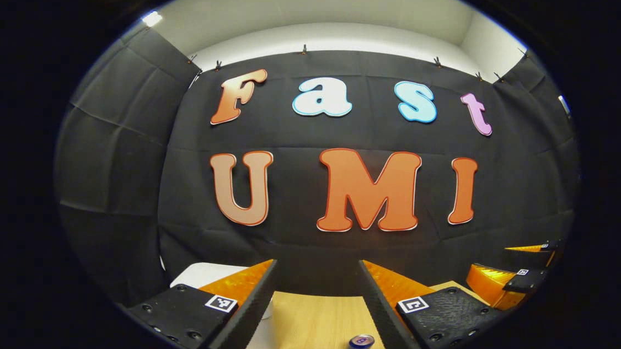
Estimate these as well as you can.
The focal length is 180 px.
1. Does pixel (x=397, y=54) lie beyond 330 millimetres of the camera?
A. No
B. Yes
B
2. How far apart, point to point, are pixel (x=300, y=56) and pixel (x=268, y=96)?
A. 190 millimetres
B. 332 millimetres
B
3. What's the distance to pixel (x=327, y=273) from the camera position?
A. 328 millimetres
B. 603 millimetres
B
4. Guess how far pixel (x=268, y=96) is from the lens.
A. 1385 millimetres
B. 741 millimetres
B
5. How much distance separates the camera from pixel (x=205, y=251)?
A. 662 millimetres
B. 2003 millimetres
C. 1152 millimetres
A
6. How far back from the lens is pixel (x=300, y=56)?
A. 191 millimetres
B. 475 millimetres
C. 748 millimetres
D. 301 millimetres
C
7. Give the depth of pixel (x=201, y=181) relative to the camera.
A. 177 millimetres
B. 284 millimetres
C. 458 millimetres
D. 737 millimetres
D
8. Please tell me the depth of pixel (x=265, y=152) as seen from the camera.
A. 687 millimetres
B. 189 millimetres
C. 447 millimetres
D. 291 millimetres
A
